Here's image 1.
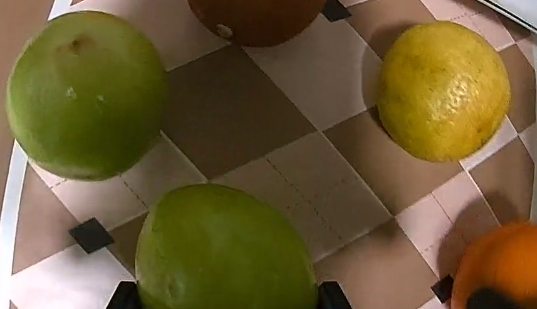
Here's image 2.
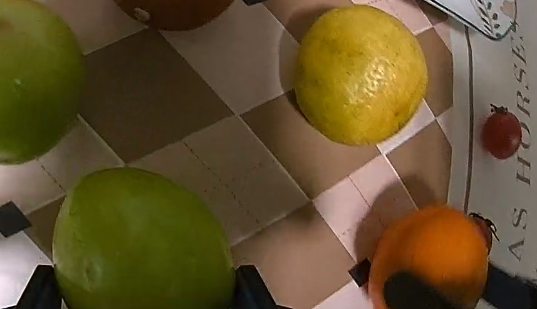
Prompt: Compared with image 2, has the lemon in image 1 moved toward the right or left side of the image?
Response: Right

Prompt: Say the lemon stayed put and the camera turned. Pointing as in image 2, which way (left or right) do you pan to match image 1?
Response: Left

